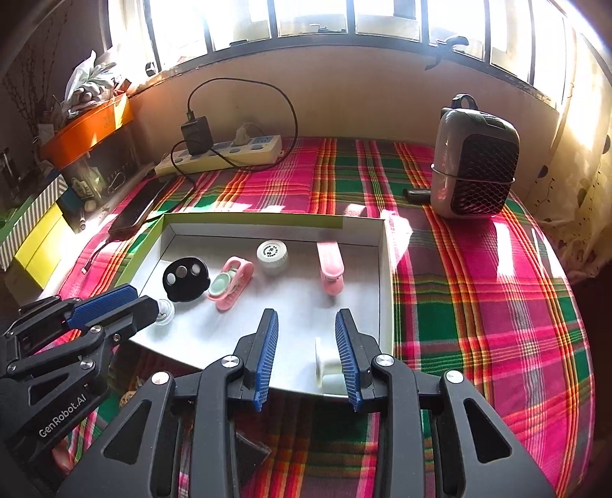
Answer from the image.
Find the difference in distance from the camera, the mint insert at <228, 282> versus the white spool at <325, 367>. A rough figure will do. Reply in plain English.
The mint insert at <228, 282> is 0.05 meters farther back.

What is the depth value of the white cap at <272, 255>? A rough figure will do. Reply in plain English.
The white cap at <272, 255> sits about 0.20 meters away.

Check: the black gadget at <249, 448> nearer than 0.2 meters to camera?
Yes

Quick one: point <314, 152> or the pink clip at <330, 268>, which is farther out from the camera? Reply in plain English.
Farther: point <314, 152>

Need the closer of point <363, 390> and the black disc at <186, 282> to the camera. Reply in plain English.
Point <363, 390>, it seems.

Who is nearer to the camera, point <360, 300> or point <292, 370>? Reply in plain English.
Point <292, 370>.

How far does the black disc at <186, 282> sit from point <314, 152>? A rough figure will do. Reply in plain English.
That's roughly 0.31 meters.

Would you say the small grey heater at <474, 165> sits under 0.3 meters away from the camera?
Yes

